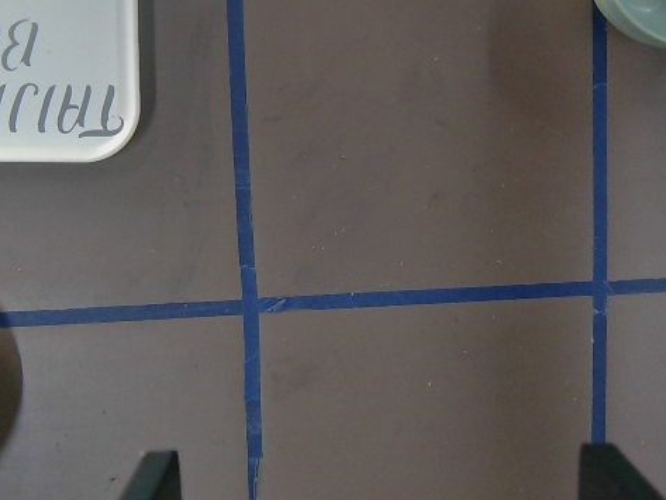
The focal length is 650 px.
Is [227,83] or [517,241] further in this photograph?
[517,241]

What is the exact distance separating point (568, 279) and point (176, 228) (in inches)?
10.34

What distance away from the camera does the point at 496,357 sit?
448 mm

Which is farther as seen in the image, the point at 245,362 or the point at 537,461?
the point at 537,461

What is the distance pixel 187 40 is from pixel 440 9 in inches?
6.35

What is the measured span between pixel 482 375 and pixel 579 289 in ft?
0.29

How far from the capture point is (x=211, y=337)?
1.400 feet

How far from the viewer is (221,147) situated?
16.24 inches

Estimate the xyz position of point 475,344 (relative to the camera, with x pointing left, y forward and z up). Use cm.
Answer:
(-9.6, 44.5, -6.4)

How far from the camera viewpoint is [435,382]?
1.463 ft

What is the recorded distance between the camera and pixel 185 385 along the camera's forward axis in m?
0.43

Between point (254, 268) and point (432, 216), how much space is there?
0.12m

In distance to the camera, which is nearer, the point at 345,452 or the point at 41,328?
the point at 41,328

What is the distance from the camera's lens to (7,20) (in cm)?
38.9

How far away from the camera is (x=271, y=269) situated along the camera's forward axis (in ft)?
1.40

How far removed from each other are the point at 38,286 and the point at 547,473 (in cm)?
36.3

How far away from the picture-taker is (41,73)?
394 mm

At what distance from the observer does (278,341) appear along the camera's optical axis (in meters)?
0.43

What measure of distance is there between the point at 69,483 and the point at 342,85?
12.31 inches

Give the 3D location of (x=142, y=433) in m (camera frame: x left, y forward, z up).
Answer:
(0.124, 0.430, -0.119)

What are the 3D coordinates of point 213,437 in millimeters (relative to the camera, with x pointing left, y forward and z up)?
(79, 435, -123)
